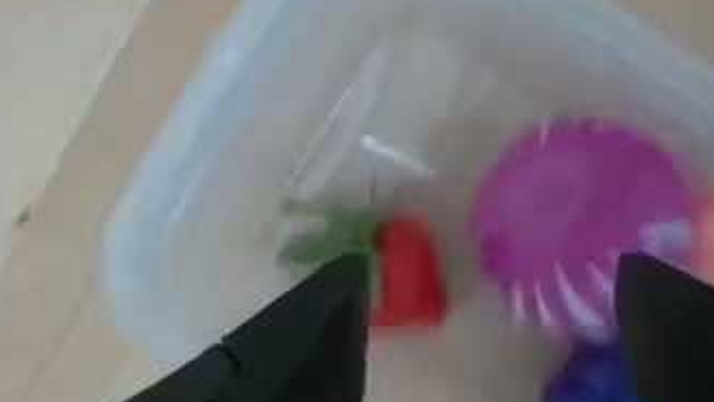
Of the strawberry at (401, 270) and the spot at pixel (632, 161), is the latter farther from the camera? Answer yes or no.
No.
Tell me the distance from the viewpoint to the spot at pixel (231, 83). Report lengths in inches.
8.4in.
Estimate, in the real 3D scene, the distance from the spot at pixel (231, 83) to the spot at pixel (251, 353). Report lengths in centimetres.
15.0cm.
